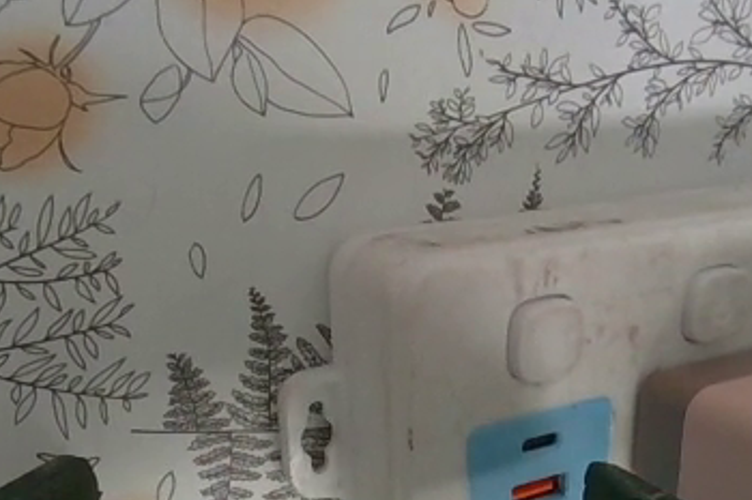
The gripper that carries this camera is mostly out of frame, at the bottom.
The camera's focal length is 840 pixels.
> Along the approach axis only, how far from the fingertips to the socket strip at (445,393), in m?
Looks like 0.012m.
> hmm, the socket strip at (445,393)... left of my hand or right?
Easy: right.
